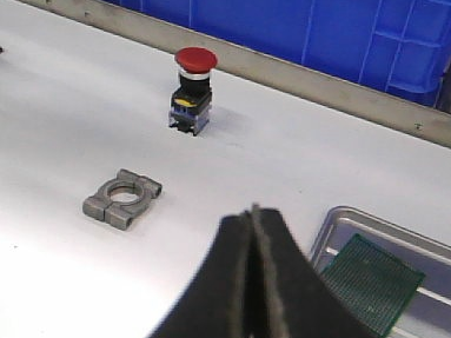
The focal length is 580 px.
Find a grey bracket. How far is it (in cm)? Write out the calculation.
Location: (99, 205)
Endpoints: (100, 220), (143, 177)
Size in the image = √((143 − 100)² + (220 − 177)²) = 61 px
True size ≈ 5.0 cm
Distance = focal length × true size ÷ size in the image = 580 × 5.0 ÷ 61 = 47.5 cm
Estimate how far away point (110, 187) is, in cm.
45.8
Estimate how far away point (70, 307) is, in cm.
37.3
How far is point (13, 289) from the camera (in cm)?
37.9
